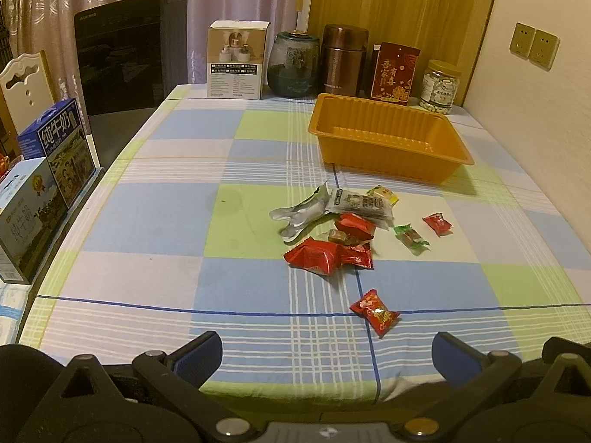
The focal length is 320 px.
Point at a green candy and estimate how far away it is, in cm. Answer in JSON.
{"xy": [411, 238], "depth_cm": 39.7}
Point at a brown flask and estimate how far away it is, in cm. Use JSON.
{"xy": [344, 61], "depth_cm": 66.9}
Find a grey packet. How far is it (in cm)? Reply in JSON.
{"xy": [358, 203], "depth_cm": 41.4}
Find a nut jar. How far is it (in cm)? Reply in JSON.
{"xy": [441, 87], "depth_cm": 73.0}
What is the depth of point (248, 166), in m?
0.48
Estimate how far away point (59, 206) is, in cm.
66.1
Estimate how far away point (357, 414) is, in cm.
27.9
